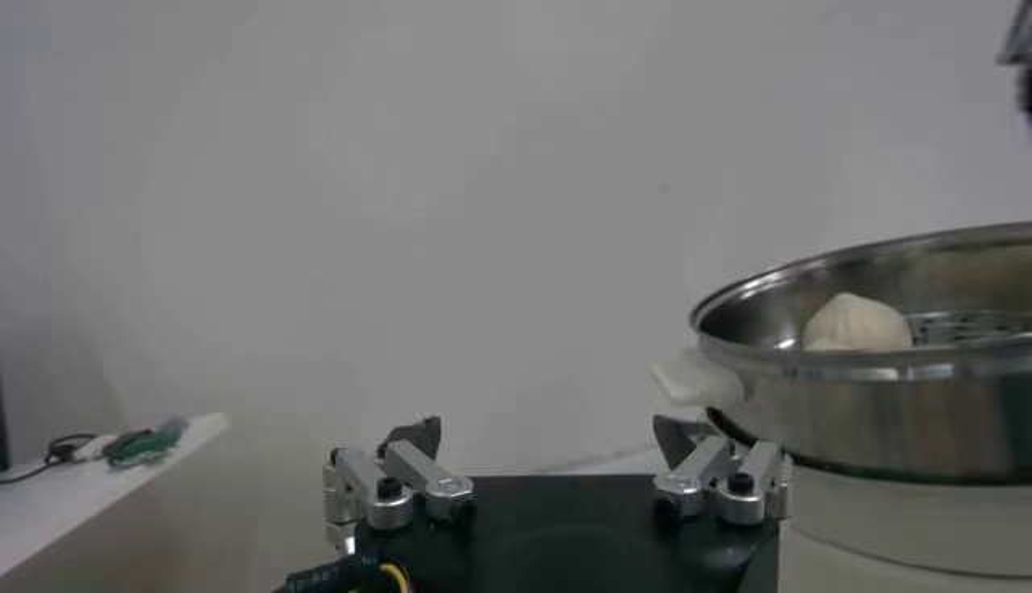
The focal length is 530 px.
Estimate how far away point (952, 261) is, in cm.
45.6
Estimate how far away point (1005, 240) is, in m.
0.43
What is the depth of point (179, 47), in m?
0.67
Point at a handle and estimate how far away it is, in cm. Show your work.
Pixel: (697, 382)
Endpoints: (668, 397), (725, 369)
Size in pixels = sqrt((725 - 668)^2 + (397 - 369)^2) = 64 px
Real size ≈ 4.2 cm
Depth = focal length * real size / size in pixels = 530 * 4.2 / 64 = 34.8 cm
